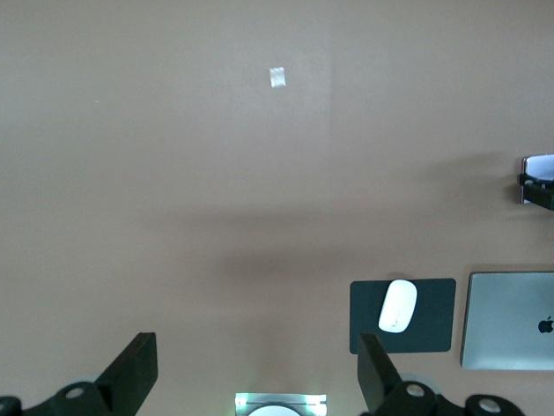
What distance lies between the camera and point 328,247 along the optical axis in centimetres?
65.2

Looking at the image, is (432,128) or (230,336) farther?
(230,336)

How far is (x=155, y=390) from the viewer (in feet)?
2.410

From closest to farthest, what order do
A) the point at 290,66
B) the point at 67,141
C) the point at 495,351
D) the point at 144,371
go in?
the point at 144,371, the point at 290,66, the point at 67,141, the point at 495,351

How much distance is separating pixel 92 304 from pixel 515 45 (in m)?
0.915

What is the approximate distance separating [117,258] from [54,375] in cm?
32.1

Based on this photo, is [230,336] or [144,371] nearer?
[144,371]

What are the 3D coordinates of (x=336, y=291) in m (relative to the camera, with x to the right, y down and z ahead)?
(0.117, 0.164, 0.671)

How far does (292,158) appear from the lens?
618 mm

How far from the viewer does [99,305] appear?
2.276 ft

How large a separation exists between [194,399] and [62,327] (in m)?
0.319

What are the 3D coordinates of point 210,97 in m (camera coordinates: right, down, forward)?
(-0.116, -0.194, 0.600)

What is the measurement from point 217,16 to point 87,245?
487 millimetres

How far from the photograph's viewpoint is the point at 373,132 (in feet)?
1.982

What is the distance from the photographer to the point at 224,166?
62.5 cm

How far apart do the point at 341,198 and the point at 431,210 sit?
16.9cm

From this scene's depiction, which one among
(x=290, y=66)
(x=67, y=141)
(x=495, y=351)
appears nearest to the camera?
(x=290, y=66)

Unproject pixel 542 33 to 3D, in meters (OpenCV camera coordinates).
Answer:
(0.439, -0.288, 0.560)

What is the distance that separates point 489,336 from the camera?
675 mm

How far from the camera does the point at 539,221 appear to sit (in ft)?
2.063

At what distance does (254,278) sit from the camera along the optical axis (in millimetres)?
671

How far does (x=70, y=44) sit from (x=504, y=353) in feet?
3.302
